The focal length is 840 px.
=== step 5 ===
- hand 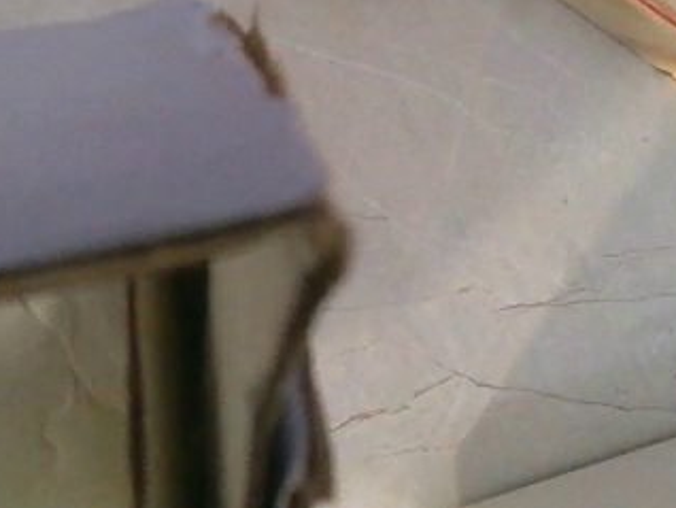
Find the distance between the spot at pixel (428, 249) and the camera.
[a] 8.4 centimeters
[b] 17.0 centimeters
b
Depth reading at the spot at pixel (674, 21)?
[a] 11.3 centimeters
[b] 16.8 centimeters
b
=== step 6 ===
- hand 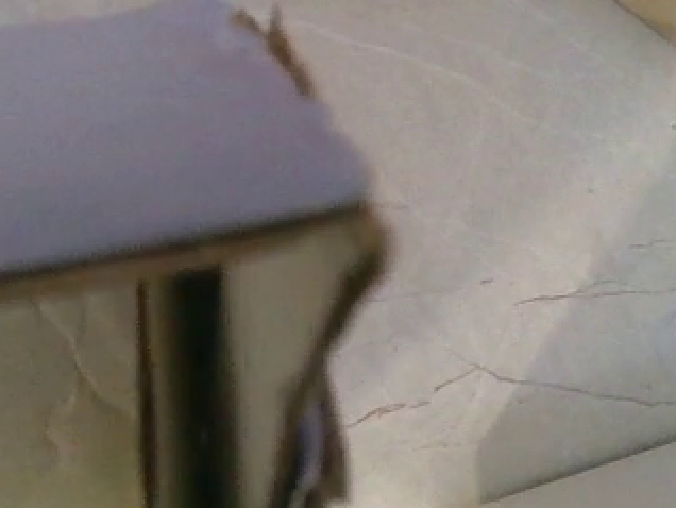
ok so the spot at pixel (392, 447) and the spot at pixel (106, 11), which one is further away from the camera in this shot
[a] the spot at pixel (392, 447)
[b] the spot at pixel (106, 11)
a
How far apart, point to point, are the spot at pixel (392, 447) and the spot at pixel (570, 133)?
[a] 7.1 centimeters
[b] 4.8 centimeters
a
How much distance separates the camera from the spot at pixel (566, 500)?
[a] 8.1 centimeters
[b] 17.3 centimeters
b
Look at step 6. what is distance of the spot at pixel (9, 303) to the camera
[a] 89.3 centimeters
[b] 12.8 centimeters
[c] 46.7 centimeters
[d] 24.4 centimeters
b
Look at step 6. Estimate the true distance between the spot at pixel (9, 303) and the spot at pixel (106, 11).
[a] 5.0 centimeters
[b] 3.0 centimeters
a
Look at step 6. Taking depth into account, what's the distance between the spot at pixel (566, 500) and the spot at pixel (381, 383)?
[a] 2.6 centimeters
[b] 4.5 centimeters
b
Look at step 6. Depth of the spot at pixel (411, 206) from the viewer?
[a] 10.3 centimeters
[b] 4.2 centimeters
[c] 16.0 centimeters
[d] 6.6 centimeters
c
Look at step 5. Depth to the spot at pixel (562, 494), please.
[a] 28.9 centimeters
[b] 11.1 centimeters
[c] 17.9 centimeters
c
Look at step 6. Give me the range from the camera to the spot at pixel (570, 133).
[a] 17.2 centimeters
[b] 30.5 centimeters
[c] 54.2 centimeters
a
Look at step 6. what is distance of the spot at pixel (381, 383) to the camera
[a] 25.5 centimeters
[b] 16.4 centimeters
b
